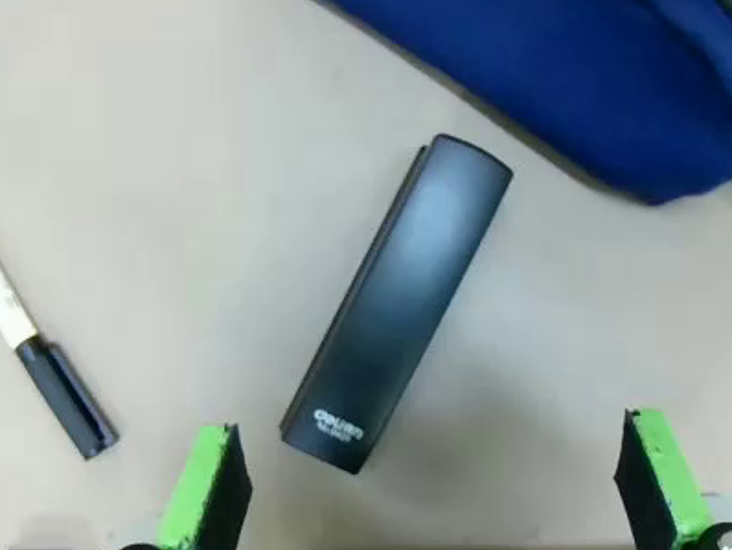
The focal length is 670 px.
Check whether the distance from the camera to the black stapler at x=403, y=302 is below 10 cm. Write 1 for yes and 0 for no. 0
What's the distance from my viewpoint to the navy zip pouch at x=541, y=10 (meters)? Along the camera's viewing axis, the navy zip pouch at x=541, y=10 is 0.215 m out.
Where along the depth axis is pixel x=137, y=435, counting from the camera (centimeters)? The estimated depth of pixel x=137, y=435 from the camera is 23.6 cm.
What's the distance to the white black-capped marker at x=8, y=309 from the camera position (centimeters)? The depth of the white black-capped marker at x=8, y=309 is 23.2 cm.
